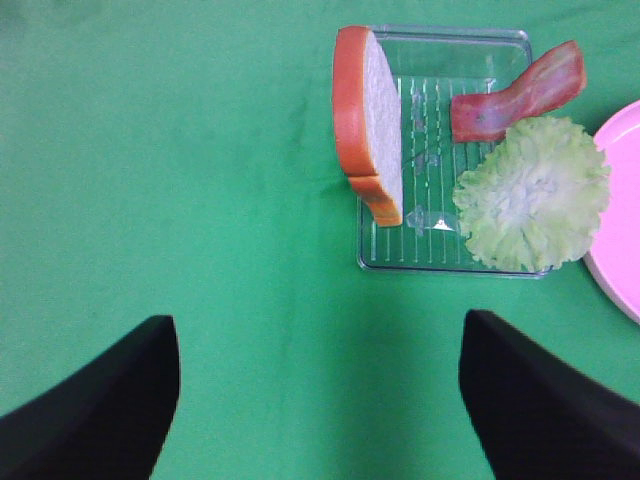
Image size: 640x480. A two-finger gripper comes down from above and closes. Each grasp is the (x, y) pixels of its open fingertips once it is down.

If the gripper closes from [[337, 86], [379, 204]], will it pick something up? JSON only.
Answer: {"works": false, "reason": "finger_hits_object"}

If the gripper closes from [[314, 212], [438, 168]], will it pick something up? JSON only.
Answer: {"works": false, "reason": "misses"}

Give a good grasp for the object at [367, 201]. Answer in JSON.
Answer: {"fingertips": [[309, 128], [398, 112]]}

